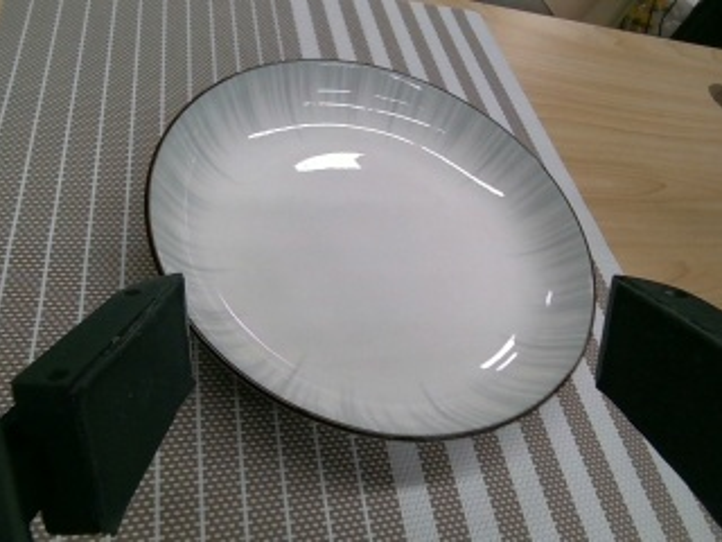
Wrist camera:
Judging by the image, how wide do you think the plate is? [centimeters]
approximately 17.0 centimetres
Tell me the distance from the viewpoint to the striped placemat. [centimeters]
approximately 23.4 centimetres
